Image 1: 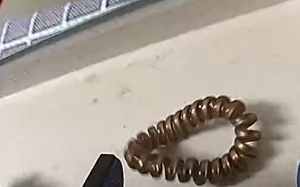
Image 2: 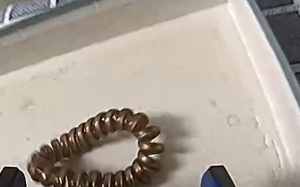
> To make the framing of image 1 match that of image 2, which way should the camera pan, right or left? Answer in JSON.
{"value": "right"}
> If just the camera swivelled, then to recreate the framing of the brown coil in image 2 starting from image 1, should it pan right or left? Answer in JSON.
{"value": "right"}
